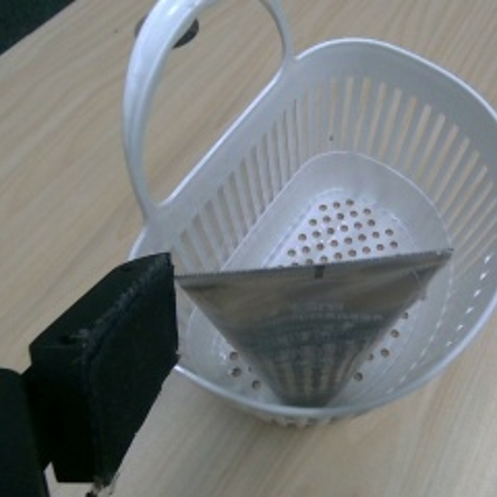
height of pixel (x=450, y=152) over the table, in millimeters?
70 millimetres.
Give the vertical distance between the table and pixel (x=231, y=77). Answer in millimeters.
0 millimetres.
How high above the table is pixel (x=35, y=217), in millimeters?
0 millimetres.
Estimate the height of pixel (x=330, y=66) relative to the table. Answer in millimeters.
92 millimetres.
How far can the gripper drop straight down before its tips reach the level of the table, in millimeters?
133 millimetres.
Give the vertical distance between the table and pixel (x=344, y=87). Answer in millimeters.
79 millimetres.
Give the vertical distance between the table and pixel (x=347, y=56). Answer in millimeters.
96 millimetres.
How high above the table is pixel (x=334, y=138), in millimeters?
44 millimetres.
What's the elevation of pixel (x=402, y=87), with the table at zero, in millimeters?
87 millimetres.
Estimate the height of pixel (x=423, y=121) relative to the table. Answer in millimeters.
74 millimetres.
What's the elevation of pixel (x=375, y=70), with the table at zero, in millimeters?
90 millimetres.
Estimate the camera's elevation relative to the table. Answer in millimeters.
236 millimetres.
